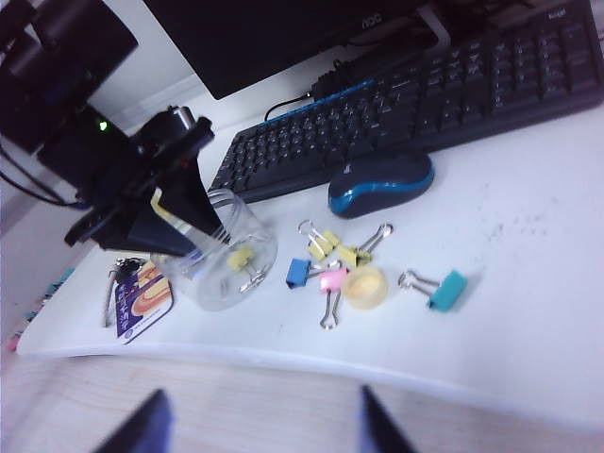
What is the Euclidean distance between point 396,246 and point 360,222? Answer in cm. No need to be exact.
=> 5
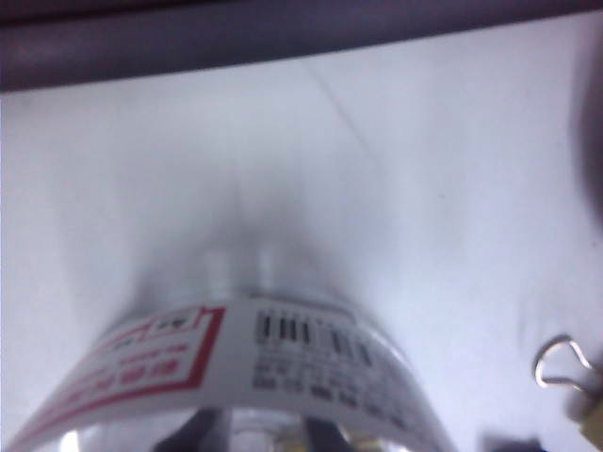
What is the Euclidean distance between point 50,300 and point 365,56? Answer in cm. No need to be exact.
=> 9
